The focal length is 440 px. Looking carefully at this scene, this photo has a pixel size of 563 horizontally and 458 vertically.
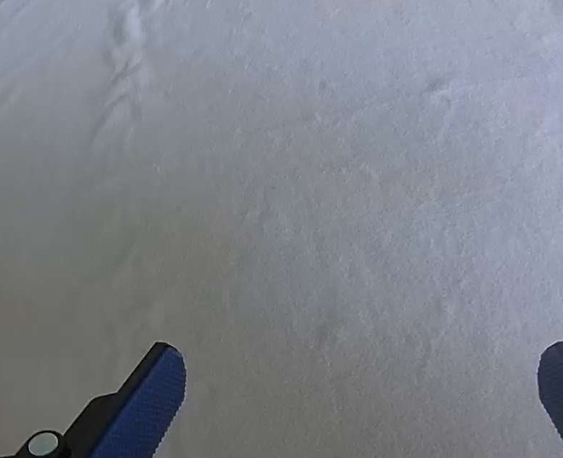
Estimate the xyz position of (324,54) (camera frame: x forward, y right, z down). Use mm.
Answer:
(256, 23, -107)

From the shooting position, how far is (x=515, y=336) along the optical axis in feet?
0.55

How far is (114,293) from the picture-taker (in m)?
0.23

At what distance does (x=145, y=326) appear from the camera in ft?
0.72

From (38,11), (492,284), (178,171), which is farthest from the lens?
(38,11)

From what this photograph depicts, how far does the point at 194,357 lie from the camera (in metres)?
0.20

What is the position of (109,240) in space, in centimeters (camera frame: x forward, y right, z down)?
(24.6, -10.2, 0.6)

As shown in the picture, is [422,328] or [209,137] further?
[209,137]

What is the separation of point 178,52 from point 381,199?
189 mm

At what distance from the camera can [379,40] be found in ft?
0.82

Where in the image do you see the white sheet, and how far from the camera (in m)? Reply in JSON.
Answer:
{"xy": [361, 143], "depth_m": 0.223}

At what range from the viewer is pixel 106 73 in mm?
309

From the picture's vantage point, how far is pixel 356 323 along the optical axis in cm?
19.0

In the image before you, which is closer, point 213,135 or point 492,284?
point 492,284

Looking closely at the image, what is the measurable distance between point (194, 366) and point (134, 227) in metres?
0.09

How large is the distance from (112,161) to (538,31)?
284 millimetres

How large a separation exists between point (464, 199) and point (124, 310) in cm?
18.4

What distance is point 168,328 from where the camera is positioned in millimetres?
215
